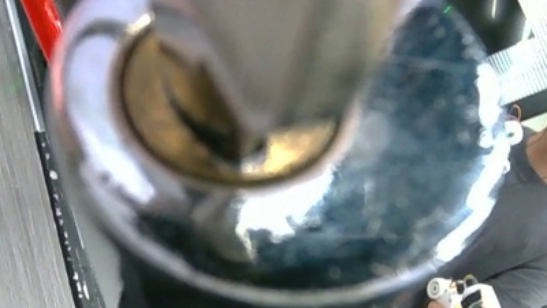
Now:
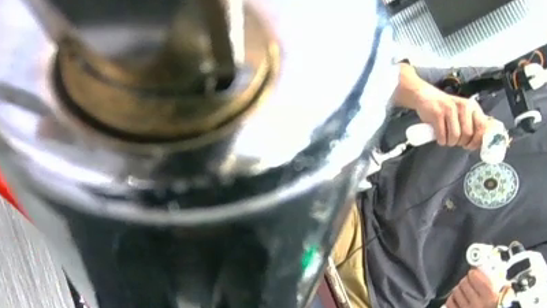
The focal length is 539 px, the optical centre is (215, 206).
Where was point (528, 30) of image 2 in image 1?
[498, 87]
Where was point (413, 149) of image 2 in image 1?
hidden
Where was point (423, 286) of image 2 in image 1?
out of view
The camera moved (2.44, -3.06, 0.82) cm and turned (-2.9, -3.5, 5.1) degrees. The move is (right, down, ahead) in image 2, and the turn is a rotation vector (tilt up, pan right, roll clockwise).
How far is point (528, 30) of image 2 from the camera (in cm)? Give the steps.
Same point in image 1: (498, 87)
Lens distortion: small
With the camera's turn undone = (498, 87) rotated by (2.9, 3.5, -5.1) degrees = (532, 26)
Disparity in x = 532 - 528 = 4 px, too small to triangulate
Depth ~ 358.5 cm
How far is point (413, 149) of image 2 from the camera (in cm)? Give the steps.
Same point in image 1: hidden, so can't triangulate
Depth ~ 112.1 cm
